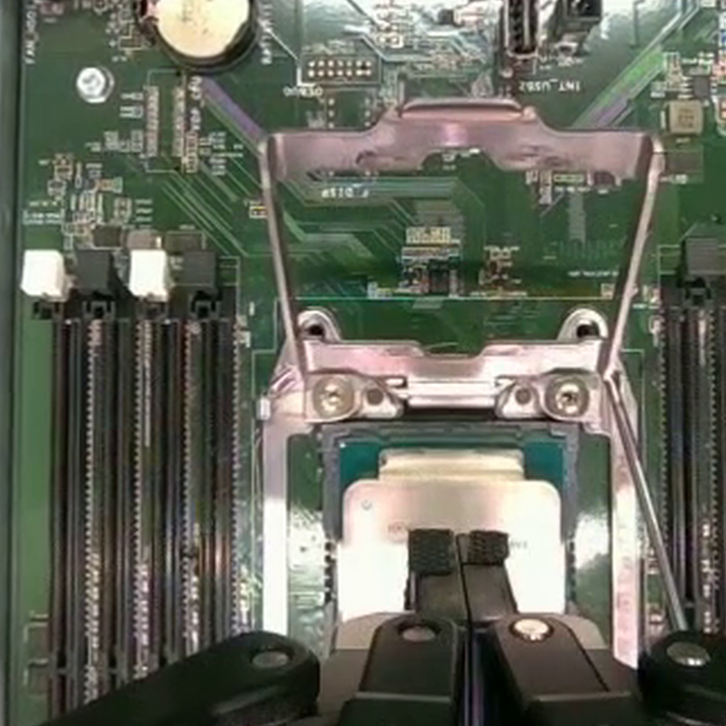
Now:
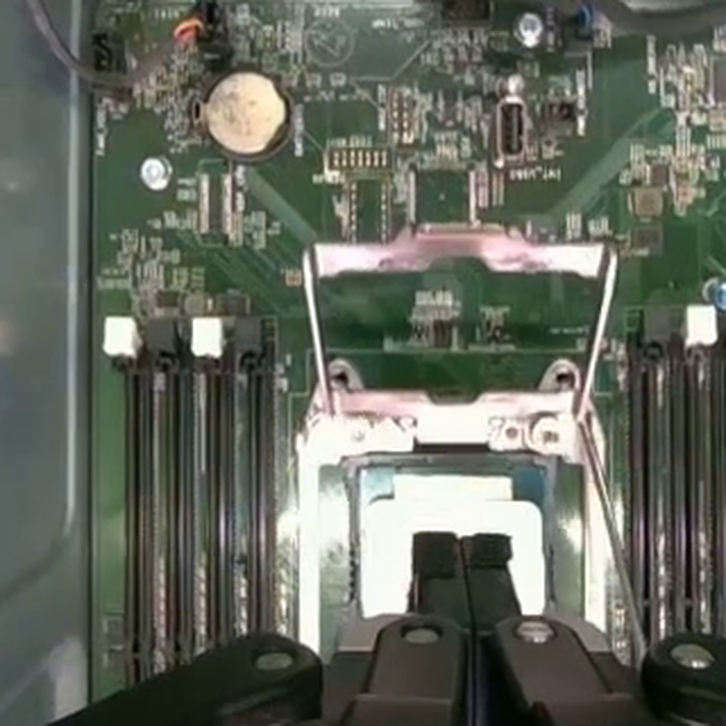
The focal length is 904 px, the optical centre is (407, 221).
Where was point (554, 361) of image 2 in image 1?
[574, 310]
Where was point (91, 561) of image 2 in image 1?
[11, 553]
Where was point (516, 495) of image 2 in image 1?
[528, 474]
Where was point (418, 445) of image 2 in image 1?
[409, 410]
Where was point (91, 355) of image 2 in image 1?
[15, 304]
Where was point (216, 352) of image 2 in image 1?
[161, 293]
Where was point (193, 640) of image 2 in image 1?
[133, 653]
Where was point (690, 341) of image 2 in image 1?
out of view
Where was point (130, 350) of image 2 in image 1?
[55, 291]
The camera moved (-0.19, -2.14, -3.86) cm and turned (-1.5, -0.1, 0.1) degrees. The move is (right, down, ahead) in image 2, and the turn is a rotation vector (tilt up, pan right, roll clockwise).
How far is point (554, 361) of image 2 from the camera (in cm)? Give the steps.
Same point in image 1: (574, 310)
Lens distortion: small
Without the rotation = (574, 310) rotated by (1.5, 0.1, -0.1) degrees = (575, 286)
Disparity in y = 286 − 361 = -75 px
Pixels from centre = 286 − 221 = 65 px
Depth = (focal length × move down − pixels from centre × move ahead) ÷ disparity = (904 × (-2.14) − 65 × (-3.86)) ÷ (-75) = (-1934.56 − (-250.9)) ÷ (-75) = -1683.66 ÷ (-75) = 22.4 cm
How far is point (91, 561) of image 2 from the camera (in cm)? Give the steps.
Same point in image 1: (11, 553)
Lens distortion: small
Without the rotation = (11, 553) rotated by (1.5, 0.1, -0.1) degrees = (17, 527)
Disparity in x = 17 − 91 = -74 px
Pixels from centre = 17 − 407 = -390 px
Depth = (focal length × move right − pixels from centre × move ahead) ÷ disparity = (904 × (-0.19) − (-390) × (-3.86)) ÷ (-74) = (-171.76 − 1505.4) ÷ (-74) = -1677.16 ÷ (-74) = 22.7 cm
